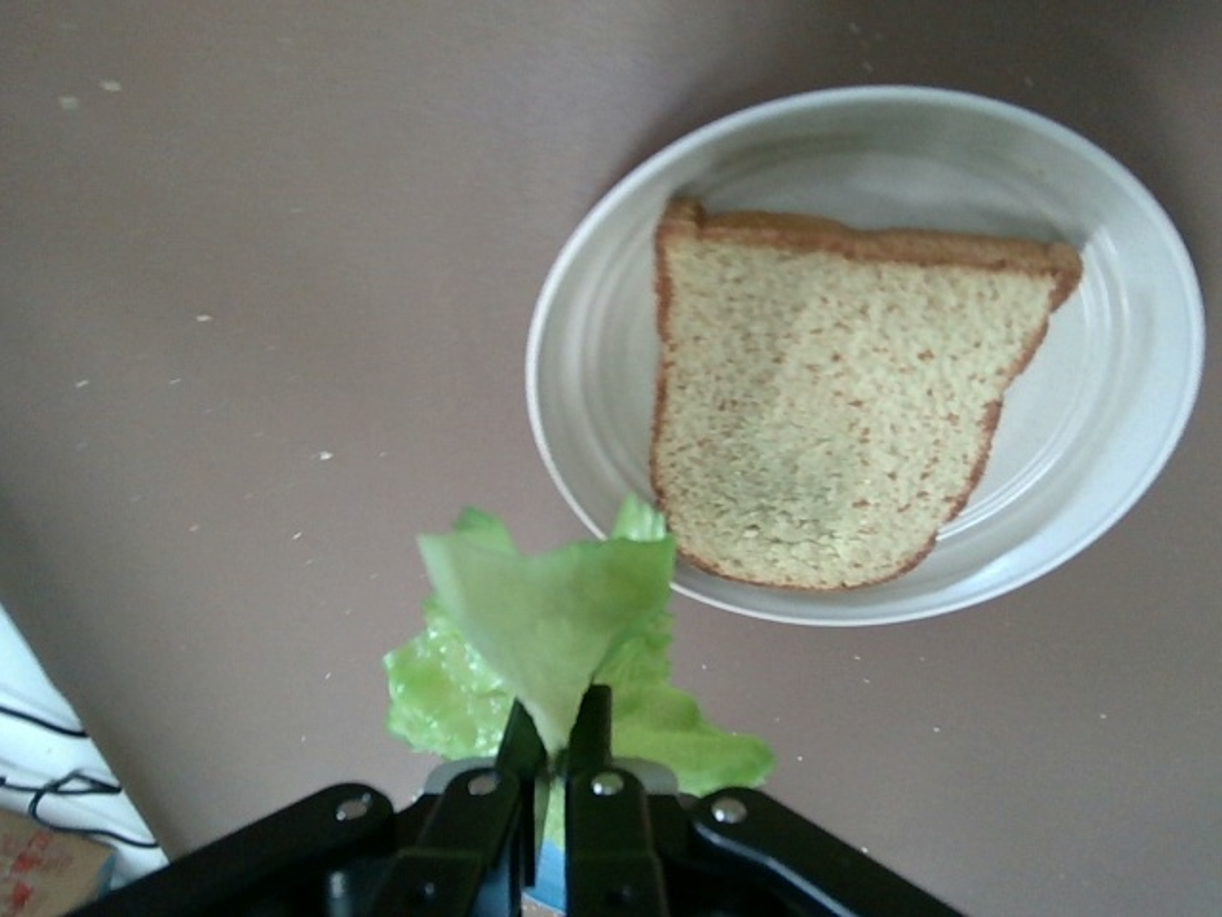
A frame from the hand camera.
The vertical direction in the picture that takes the lettuce to the bread is up.
With the camera unmoved, the horizontal direction the bread must move in to be centred is left.
To reach the lettuce, the bread would have to move horizontally in the image, toward the left.
